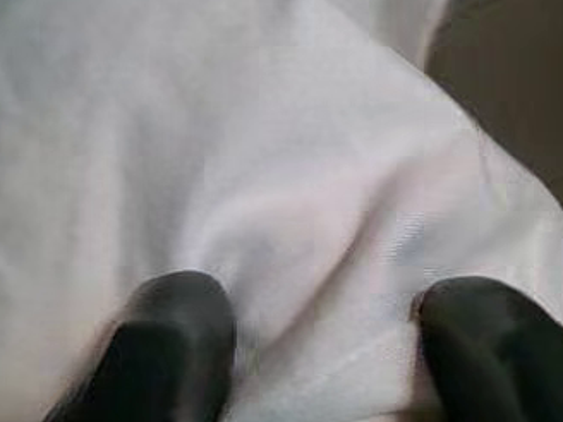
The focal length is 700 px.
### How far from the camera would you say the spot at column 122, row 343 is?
About 3.0 inches.

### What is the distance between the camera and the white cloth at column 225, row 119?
Approximately 4.9 inches.

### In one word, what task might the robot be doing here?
Folding

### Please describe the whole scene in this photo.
A pale, whitish piece of fabric with soft folds fills most of the view. Two dark, rounded gripper fingertips reach in from the bottom edge, one on the left and one on the right. A plain brownish-grey surface shows in the upper right corner.

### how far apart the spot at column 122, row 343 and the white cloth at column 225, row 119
Around 2.3 inches.

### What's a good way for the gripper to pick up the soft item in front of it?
Pinch a raised fold gently

